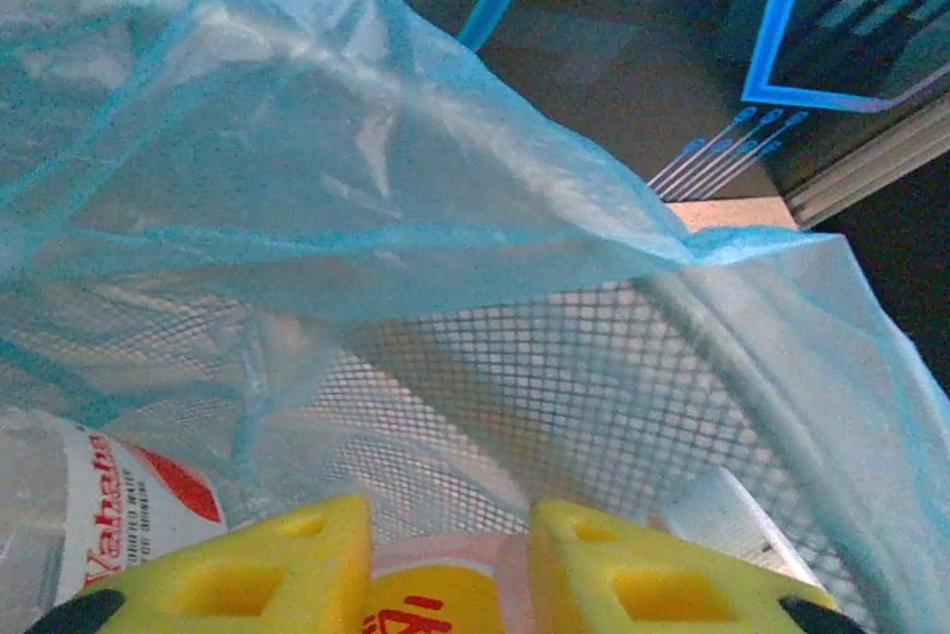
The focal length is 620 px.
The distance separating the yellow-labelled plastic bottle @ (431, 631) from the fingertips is 0.014 metres.
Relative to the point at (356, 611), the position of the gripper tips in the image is higher.
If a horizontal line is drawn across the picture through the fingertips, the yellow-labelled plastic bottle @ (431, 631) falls below it.
